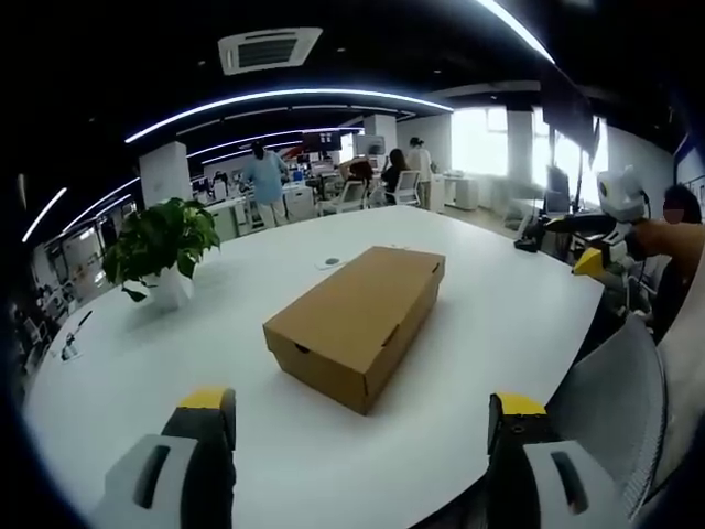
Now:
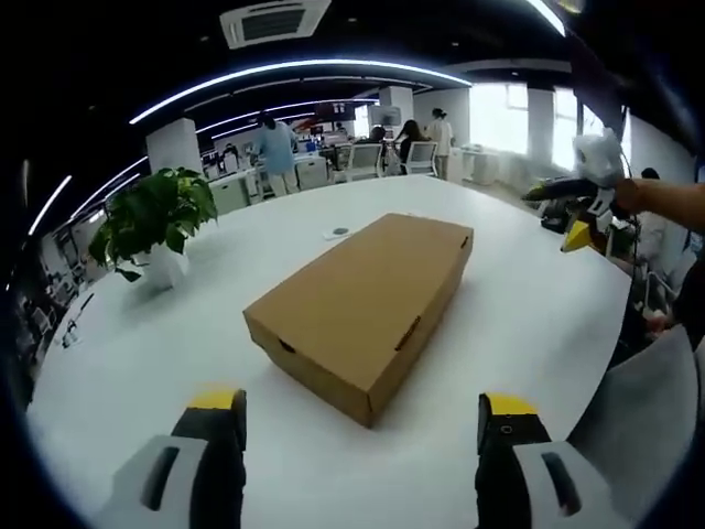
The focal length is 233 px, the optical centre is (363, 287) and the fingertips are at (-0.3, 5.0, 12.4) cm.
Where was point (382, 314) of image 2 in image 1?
[372, 323]
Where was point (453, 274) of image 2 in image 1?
[427, 293]
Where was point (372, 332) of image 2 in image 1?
[365, 335]
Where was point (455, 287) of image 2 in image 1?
[431, 304]
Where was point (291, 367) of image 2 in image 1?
[297, 371]
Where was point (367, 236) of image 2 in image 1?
[358, 265]
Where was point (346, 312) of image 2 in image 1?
[345, 322]
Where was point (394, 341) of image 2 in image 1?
[381, 340]
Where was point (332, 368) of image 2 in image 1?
[336, 359]
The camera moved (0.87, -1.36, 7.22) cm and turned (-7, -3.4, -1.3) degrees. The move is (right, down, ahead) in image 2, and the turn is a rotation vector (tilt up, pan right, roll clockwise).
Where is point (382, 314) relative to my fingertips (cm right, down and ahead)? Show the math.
In image 1: (372, 323)
Lens distortion: small
With the camera's turn undone = (372, 323) rotated by (7, 3.4, 1.3) degrees = (385, 295)
Disparity in y = 295 − 314 = -19 px
Pixels from centre = 295 − 287 = 8 px
Depth = (focal length × move down − pixels from centre × move ahead) / disparity = (233 × (-1.36) − 8 × 7.22) / (-19) = (-316.88 − 57.76) / (-19) = -374.64 / (-19) = 19.7 cm
Right of the camera = (x − centre x) × depth / focal length = (382 − 363) × 19.7 / 233 = 1.6 cm
Down from the camera = (y − centre y) × depth / focal length = (314 − 287) × 19.7 / 233 = 2.3 cm
Offset = (right, down, depth) − fingertips = (1.6, 2.3, 19.7) − (-0.3, 5.0, 12.4) = (1.9, -2.7, 7.3) cm
Is that point where the fingertips would close? no
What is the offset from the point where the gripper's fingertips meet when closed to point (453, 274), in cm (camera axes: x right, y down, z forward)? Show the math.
In image 1: (427, 293)
Lens distortion: too large to triangulate
Estimated depth ≈ 25.9 cm
Right of the camera ≈ 10.6 cm
Down from the camera ≈ -1.4 cm
Offset = (right, down, depth) − fingertips = (10.6, -1.4, 25.9) − (-0.3, 5.0, 12.4) = (10.9, -6.4, 13.5) cm
Is that point where the fingertips would close? no
